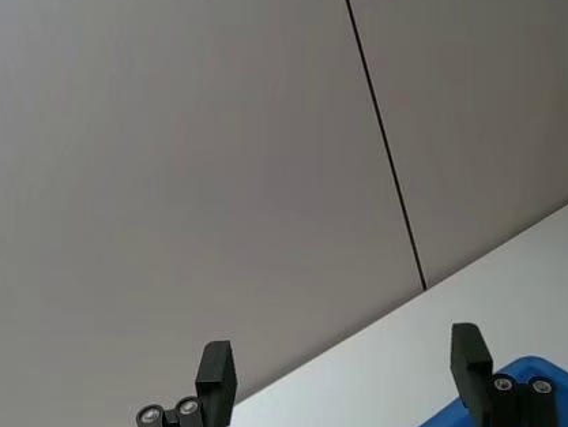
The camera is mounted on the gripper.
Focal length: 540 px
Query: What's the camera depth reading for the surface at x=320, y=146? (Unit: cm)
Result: 51.4 cm.
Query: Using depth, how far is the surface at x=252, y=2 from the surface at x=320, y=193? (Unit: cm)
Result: 18.8 cm.
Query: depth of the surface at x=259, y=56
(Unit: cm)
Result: 47.0 cm.
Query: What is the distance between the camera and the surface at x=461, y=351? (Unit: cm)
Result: 16.6 cm.
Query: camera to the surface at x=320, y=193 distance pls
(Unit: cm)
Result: 52.5 cm.
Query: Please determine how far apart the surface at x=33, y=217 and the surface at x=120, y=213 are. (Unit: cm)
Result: 6.4 cm.
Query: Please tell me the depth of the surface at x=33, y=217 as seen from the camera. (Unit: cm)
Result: 42.9 cm.
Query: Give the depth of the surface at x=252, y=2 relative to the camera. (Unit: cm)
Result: 45.7 cm.
